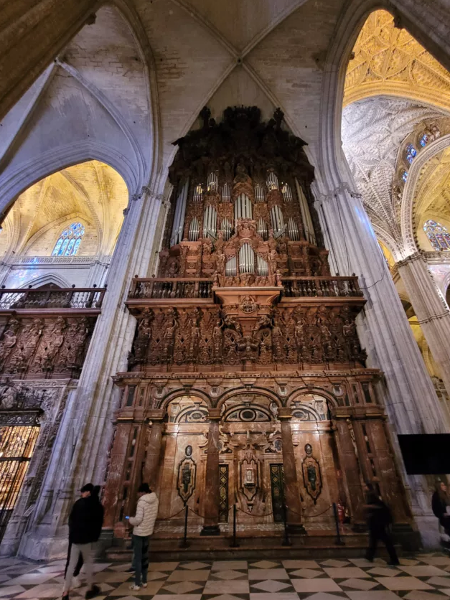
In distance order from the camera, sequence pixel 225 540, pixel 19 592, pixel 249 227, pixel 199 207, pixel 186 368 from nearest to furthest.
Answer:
pixel 19 592, pixel 225 540, pixel 186 368, pixel 249 227, pixel 199 207

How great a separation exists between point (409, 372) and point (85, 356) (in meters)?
7.48

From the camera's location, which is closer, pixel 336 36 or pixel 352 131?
pixel 336 36

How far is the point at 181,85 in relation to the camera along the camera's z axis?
12.6m

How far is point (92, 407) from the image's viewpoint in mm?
6633

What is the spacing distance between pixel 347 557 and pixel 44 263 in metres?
16.4

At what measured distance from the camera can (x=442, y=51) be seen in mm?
4810

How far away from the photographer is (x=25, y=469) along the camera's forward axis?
27.4ft

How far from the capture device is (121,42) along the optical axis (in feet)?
37.4

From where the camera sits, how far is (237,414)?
914 centimetres

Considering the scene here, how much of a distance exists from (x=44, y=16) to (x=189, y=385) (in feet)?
24.0

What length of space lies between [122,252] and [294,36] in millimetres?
11071

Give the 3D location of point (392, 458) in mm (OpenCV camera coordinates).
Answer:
(3297, 3086, 5852)

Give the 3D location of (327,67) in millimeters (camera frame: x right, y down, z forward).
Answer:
(4126, -9299, 11678)

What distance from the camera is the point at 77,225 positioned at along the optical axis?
17.7m

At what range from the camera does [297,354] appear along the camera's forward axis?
7.25m

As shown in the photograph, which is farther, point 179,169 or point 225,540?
point 179,169

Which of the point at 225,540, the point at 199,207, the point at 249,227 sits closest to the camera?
the point at 225,540

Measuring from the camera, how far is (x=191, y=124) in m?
12.8

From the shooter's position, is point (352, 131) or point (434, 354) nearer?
point (434, 354)

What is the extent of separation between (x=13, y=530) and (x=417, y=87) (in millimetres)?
19648

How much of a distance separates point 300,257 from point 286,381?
161 inches

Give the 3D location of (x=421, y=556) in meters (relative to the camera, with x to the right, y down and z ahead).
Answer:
(3.16, 4.10, 4.81)
